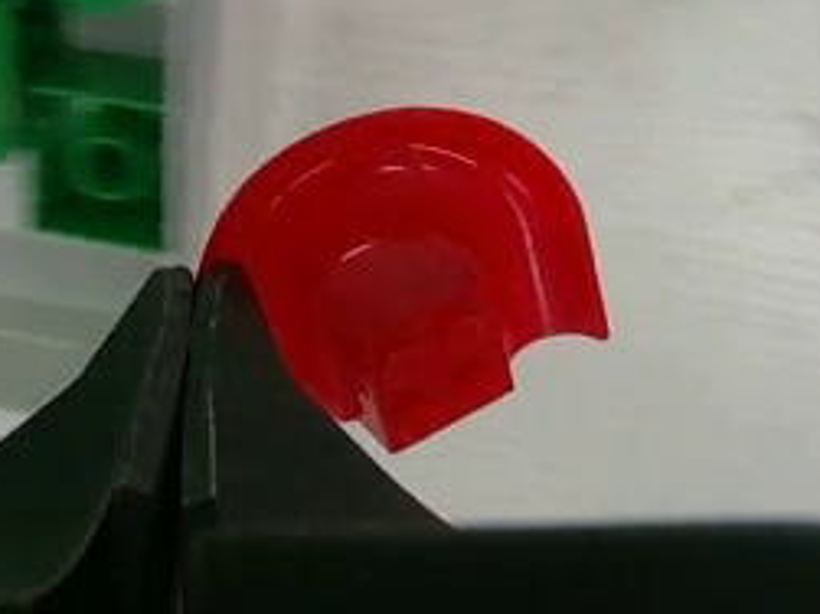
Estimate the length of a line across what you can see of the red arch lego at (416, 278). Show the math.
Physical size: about 3.8 cm
Edges: (330, 129), (489, 403)
Size in the image = sqrt((489 - 330)^2 + (403 - 129)^2) = 317 px
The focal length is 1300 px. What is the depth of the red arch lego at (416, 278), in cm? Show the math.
Distance from the camera = focal length * physical size / size in the image = 1300 * 3.8 / 317 = 15.6 cm
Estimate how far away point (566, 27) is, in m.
0.243
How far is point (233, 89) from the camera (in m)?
0.260
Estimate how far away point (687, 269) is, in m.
0.257
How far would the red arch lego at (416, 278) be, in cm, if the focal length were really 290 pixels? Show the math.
Distance from the camera = focal length * physical size / size in the image = 290 * 3.8 / 317 = 3.5 cm
